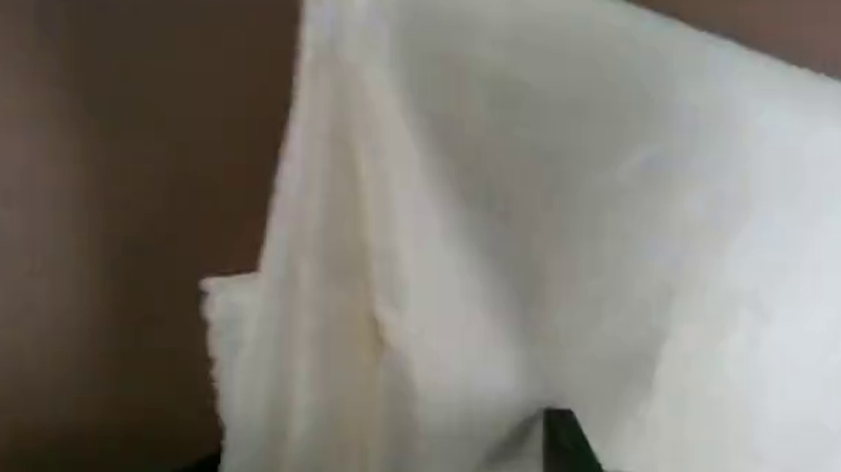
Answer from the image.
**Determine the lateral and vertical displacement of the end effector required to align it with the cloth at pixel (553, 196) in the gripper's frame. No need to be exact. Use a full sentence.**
Pointing the fingers straight at the cloth at pixel (553, 196) calls for a shift of 4 cm to the right and 6 cm up.

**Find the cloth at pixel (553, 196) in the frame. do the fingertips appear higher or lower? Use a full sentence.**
The fingertips are lower in the frame.

